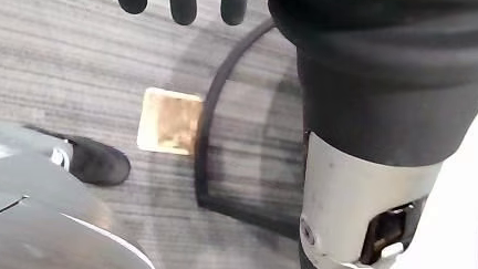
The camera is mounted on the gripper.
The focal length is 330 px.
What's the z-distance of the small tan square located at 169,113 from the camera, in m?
0.549 metres
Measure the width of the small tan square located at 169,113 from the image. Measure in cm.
9.2 centimetres
